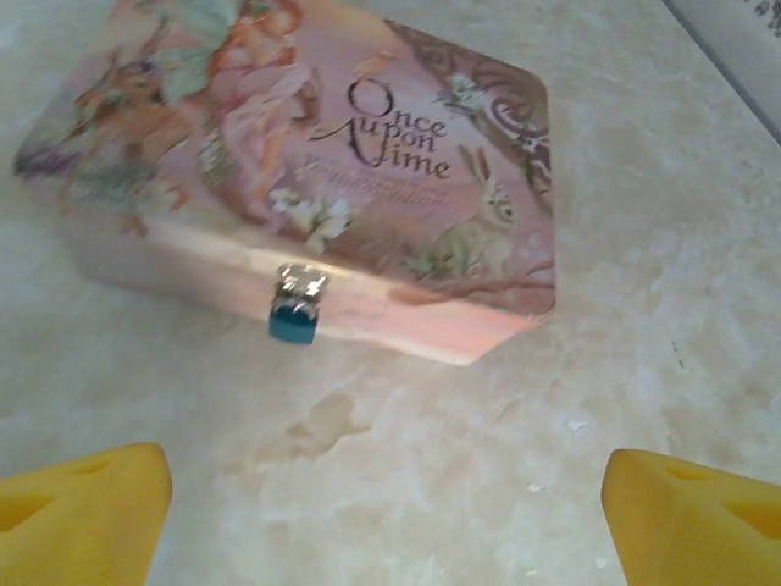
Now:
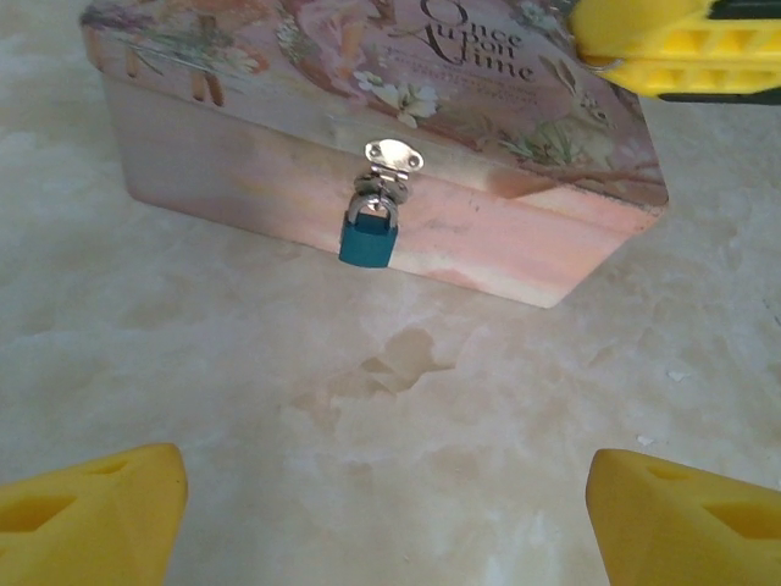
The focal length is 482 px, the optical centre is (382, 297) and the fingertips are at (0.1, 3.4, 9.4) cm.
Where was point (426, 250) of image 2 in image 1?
[348, 327]
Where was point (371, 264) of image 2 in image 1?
[298, 340]
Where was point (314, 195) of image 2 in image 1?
[242, 289]
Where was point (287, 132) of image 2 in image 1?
[207, 256]
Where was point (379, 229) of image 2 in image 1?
[300, 319]
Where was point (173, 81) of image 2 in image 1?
[102, 219]
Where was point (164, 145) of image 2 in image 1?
[103, 251]
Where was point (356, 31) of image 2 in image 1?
[278, 139]
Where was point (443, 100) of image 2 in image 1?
[354, 214]
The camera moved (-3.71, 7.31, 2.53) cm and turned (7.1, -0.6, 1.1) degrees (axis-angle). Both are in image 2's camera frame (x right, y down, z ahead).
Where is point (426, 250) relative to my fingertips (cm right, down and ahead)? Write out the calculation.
Match in image 1: (348, 327)
Lens distortion: small
Corrected for the turn = (348, 327) rotated by (-7.1, 0.6, -1.1) degrees = (354, 388)
Shift in y = 388 - 250 = 138 px
Pixels from centre = 388 - 297 = 91 px
Depth = (focal length * move down - pixels from centre * move ahead) / shift = (482 * 7.31 - 91 * 2.53) / 138 = (3523.42 - 230.23) / 138 = 3293.19 / 138 = 23.9 cm
Right of the camera = (x - centre x) * depth / focal length = (426 - 382) * 23.9 / 482 = 2.2 cm
Down from the camera = (y - centre y) * depth / focal length = (250 - 297) * 23.9 / 482 = -2.3 cm
Offset = (right, down, depth) - fingertips = (2.2, -2.3, 23.9) - (0.1, 3.4, 9.4) = (2.1, -5.7, 14.5) cm
Would closing now pinch that exact spot? no
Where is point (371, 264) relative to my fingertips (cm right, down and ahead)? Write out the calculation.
Match in image 1: (298, 340)
Lens distortion: small
Corrected for the turn = (298, 340) rotated by (-7.1, 0.6, -1.1) degrees = (303, 403)
Shift in y = 403 - 264 = 139 px
Pixels from centre = 403 - 297 = 106 px
Depth = (focal length * move down - pixels from centre * move ahead) / shift = (482 * 7.31 - 106 * 2.53) / 139 = (3523.42 - 268.18) / 139 = 3255.24 / 139 = 23.4 cm
Right of the camera = (x - centre x) * depth / focal length = (371 - 382) * 23.4 / 482 = -0.5 cm
Down from the camera = (y - centre y) * depth / focal length = (264 - 297) * 23.4 / 482 = -1.6 cm
Offset = (right, down, depth) - fingertips = (-0.5, -1.6, 23.4) - (0.1, 3.4, 9.4) = (-0.6, -5.0, 14.0) cm
Would closing now pinch that exact spot? no
